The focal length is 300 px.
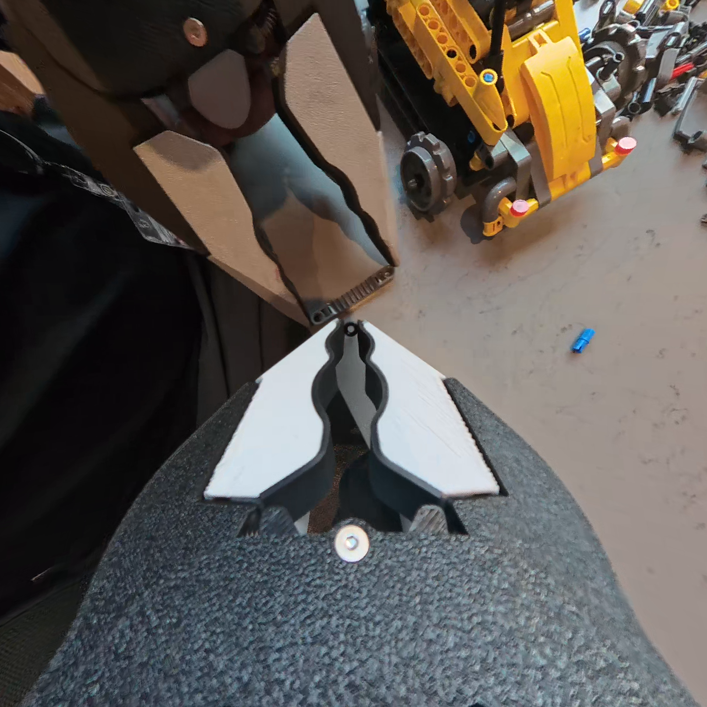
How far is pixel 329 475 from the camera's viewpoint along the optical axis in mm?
73

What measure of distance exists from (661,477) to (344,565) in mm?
216

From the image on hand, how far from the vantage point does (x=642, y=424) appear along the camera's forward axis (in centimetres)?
17.1

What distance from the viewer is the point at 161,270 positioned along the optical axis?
0.225m

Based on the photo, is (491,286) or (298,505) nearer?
(298,505)

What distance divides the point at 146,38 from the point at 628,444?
0.899ft

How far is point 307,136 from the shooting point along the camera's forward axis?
11.4cm

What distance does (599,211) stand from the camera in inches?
7.03

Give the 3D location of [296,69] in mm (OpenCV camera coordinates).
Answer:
(-20, -98, 103)

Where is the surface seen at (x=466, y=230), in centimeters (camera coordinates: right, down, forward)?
(6.8, -7.4, 17.9)

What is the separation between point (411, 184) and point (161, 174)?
115 mm

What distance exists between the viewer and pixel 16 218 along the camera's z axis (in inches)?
6.11

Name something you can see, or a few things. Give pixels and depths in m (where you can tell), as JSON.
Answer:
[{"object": "small black pin", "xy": [350, 328]}, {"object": "rack", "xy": [354, 292], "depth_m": 0.174}]

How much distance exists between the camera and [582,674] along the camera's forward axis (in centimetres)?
3.9

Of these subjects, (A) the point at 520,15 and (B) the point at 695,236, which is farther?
(B) the point at 695,236

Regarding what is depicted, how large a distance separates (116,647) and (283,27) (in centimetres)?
15.8

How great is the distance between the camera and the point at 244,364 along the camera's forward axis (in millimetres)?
264

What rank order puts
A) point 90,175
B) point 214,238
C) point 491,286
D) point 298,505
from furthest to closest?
point 90,175, point 491,286, point 214,238, point 298,505
